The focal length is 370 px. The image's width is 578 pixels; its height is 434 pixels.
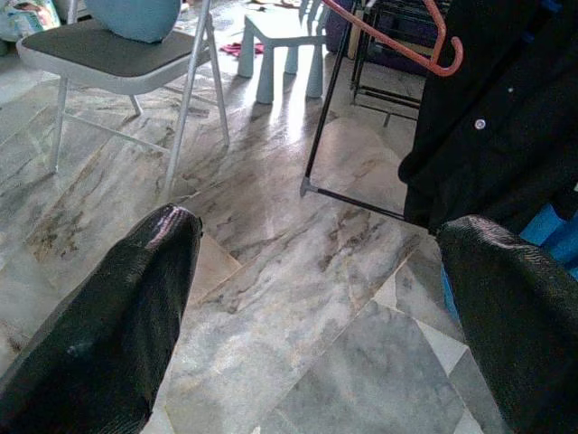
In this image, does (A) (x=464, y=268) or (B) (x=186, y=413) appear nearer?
(A) (x=464, y=268)

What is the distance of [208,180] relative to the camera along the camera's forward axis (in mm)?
1193

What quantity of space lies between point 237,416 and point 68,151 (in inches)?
39.69

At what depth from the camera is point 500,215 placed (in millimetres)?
534

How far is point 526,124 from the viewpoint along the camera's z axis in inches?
18.31

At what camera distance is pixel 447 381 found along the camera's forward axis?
812 millimetres

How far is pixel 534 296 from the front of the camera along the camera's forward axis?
66mm

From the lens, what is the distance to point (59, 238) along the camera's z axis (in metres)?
0.97

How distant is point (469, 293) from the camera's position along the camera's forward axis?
0.09 m

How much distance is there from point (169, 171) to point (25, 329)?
1.612ft

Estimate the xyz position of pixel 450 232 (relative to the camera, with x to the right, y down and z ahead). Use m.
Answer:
(0.042, 0.005, 0.096)

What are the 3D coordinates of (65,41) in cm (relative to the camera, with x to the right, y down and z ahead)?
(-54.7, -42.5, 90.3)

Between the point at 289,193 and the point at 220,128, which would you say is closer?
the point at 289,193

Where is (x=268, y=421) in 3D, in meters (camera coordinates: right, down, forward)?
(-0.039, 0.403, 0.718)

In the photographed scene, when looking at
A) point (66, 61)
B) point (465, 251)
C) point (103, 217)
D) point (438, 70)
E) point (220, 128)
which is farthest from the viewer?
point (220, 128)

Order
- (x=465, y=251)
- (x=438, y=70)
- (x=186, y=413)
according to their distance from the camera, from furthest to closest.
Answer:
(x=186, y=413), (x=438, y=70), (x=465, y=251)

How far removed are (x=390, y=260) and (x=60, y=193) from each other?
977 mm

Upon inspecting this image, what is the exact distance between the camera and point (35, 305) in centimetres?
84.2

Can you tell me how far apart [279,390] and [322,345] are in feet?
0.46

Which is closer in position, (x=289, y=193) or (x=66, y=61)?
(x=66, y=61)

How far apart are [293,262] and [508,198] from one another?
582mm

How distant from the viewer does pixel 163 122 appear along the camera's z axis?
139.8 centimetres

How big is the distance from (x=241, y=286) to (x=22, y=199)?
696mm
